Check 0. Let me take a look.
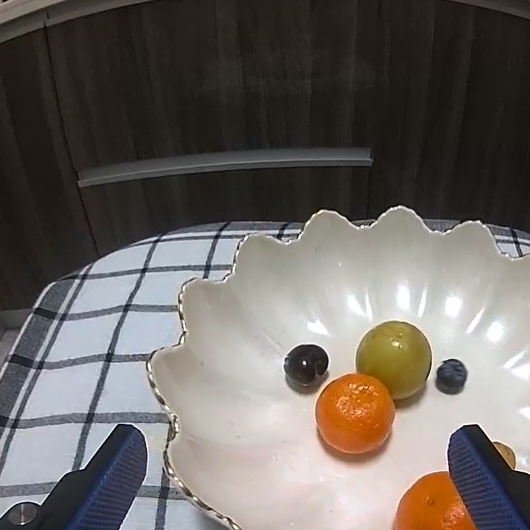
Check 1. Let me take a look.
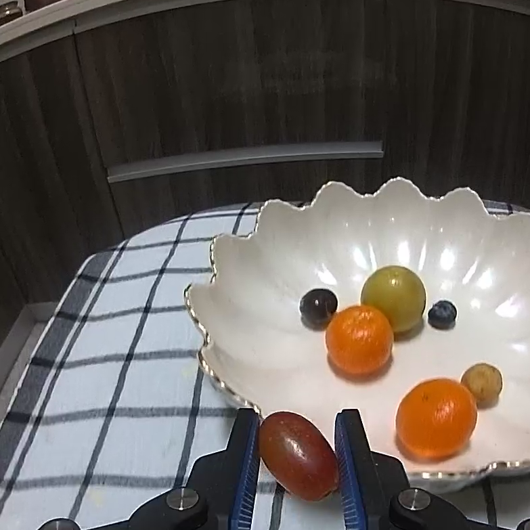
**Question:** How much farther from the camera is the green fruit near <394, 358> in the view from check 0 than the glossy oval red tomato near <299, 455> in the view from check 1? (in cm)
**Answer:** 12.6 centimeters

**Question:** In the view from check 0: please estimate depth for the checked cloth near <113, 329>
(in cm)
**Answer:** About 30.6 centimeters

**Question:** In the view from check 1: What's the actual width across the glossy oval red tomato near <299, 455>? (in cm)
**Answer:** About 1.8 centimeters

